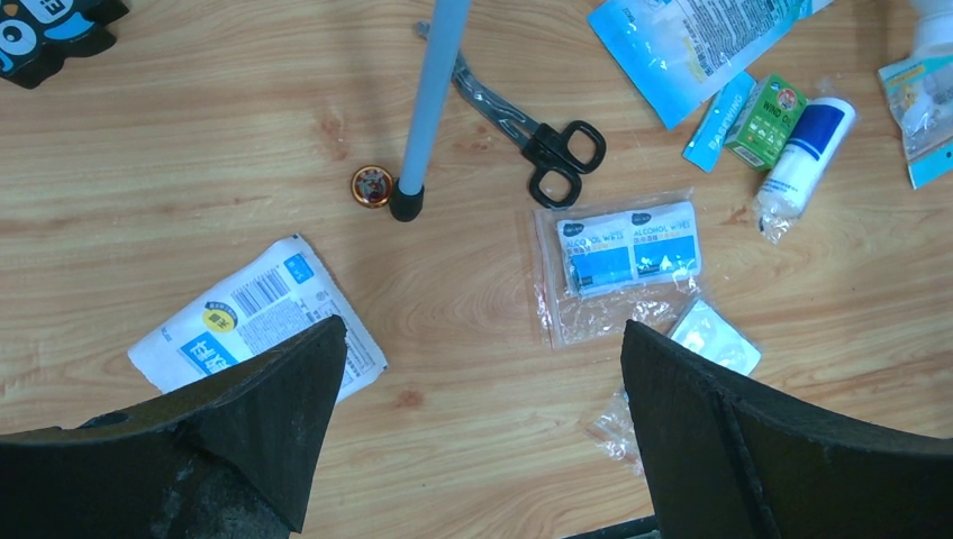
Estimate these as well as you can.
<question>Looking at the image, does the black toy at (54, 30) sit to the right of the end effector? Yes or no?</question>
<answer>no</answer>
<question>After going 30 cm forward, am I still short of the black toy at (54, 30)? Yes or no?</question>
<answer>no</answer>
